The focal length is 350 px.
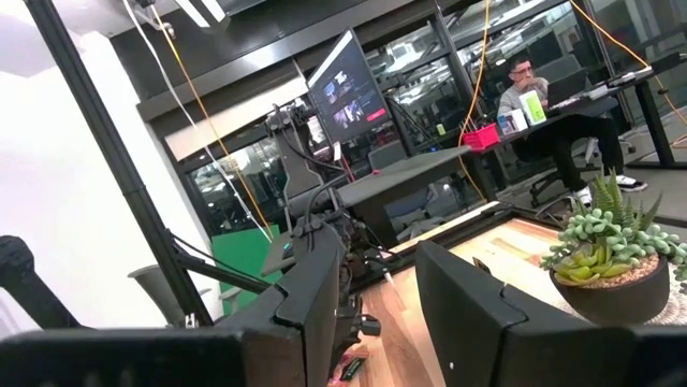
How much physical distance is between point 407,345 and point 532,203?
2975 mm

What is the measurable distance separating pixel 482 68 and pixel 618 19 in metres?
1.662

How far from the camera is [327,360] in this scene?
8.6cm

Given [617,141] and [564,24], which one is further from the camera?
[564,24]

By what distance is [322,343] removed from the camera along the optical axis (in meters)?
0.078

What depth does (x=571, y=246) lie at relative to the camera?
0.369m

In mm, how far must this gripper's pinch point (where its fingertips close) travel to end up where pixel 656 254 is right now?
361

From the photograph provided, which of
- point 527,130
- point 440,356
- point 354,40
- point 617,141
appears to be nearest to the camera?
point 440,356

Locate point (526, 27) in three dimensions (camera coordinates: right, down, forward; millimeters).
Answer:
(1943, -1833, 3833)

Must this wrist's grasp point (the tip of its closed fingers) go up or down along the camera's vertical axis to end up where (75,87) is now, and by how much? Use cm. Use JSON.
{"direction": "up", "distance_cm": 23.4}

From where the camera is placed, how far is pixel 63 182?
2.744 metres

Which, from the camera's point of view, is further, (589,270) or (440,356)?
(589,270)

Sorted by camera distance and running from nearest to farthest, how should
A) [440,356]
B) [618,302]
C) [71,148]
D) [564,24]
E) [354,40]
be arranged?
[440,356]
[618,302]
[354,40]
[71,148]
[564,24]

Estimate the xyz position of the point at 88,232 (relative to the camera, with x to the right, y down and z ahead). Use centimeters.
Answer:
(-207.7, 31.3, 273.5)

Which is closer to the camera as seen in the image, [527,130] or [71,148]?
[527,130]

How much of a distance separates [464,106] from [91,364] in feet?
13.824

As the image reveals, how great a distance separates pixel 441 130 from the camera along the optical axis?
396.8 cm

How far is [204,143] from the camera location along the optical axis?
3.735 m

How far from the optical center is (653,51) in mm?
3934

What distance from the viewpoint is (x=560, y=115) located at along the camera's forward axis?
230.7 cm

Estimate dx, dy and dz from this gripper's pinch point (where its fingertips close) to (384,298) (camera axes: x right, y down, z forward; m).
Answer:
(0.054, 0.182, 0.558)

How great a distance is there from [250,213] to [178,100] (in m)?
1.386

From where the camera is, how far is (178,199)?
361.6cm

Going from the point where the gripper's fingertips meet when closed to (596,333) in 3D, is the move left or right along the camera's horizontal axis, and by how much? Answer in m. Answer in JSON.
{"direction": "right", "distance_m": 0.018}

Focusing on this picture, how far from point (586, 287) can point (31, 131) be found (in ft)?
12.057

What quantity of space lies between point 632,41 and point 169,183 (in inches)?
210.01

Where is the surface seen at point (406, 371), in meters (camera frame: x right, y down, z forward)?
(0.070, 0.224, 0.438)
